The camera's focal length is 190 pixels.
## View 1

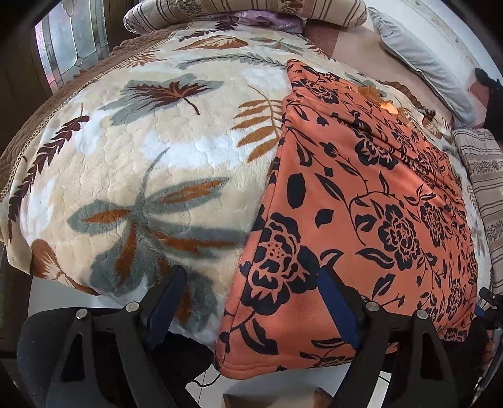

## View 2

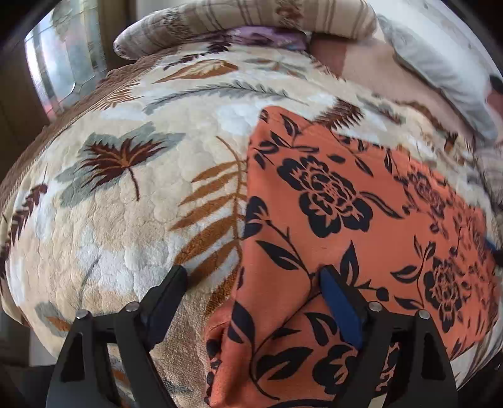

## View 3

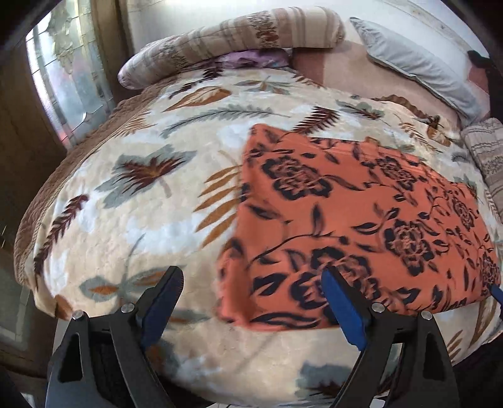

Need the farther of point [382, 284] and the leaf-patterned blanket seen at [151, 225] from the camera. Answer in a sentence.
The leaf-patterned blanket seen at [151, 225] lies farther out.
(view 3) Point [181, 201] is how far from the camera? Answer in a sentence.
The depth is 21.5 centimeters.
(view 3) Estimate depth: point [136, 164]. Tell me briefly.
Roughly 26.1 centimeters.
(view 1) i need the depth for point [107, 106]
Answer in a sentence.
It's about 16.8 centimeters away.
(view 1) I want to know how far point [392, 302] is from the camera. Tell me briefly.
Maybe 13.3 centimeters.
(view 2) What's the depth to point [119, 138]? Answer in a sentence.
Its depth is about 18.0 centimeters.
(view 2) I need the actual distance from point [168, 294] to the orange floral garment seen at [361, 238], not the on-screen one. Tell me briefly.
~12.6 centimeters
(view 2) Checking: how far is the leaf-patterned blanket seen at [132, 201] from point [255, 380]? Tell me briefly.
Just about 15.5 centimeters.
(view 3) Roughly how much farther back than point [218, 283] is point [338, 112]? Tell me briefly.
Around 20.8 centimeters, I think.
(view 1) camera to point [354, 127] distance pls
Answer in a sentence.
The camera is 21.6 centimeters from point [354, 127].
